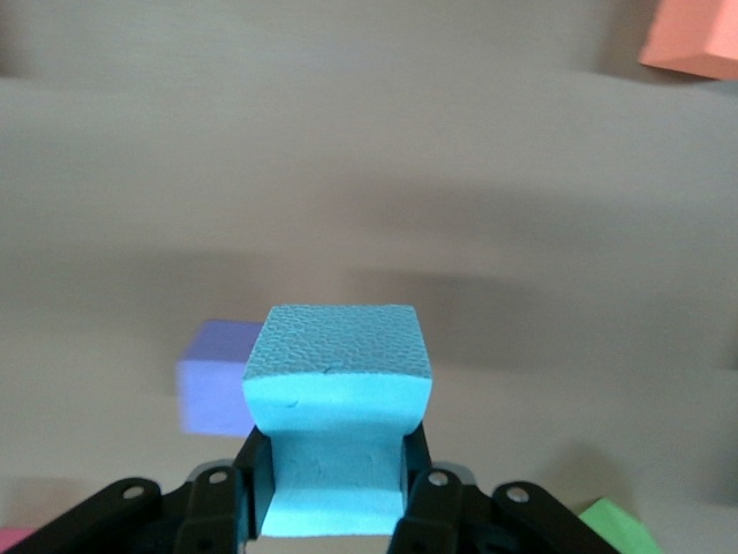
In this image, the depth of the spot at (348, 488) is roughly 14.6 cm.
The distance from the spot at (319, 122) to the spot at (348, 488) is 23.0 cm.
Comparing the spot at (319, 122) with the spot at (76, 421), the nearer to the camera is the spot at (319, 122).
